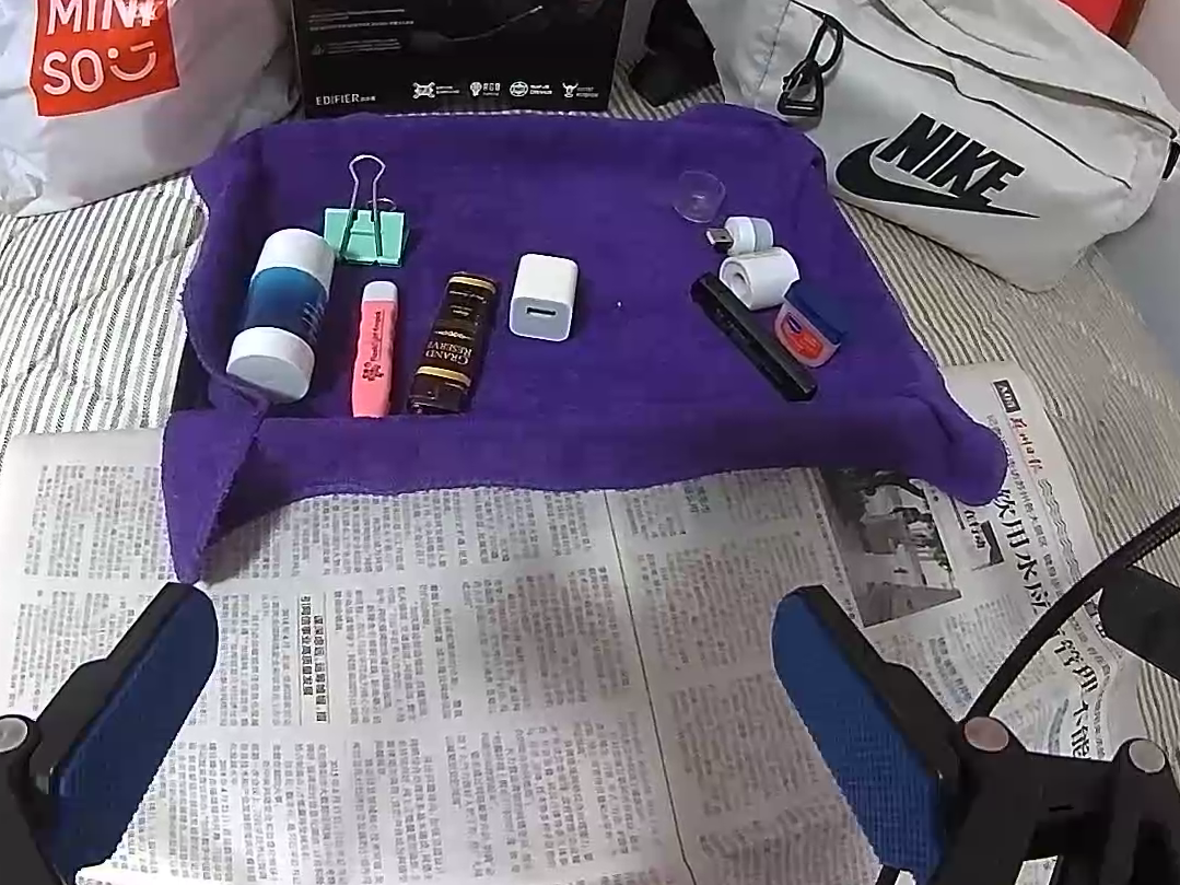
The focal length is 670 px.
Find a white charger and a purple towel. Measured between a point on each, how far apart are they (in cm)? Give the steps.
White charger: at (546, 283), depth ≈ 29.1 cm
Purple towel: at (558, 194), depth ≈ 36.6 cm
Gap across the image ≈ 6.6 cm
Depth gap = 36.6 - 29.1 = 7.5 cm
Distance = √(gap across the image² + depth gap²) = √(6.6² + 7.5²) = 10.0 cm
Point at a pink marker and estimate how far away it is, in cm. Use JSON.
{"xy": [370, 396], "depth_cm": 26.8}
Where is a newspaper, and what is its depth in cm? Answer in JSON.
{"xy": [491, 787], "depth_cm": 19.7}
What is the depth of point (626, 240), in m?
0.35
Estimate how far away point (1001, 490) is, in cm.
25.8
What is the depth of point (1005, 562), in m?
0.25
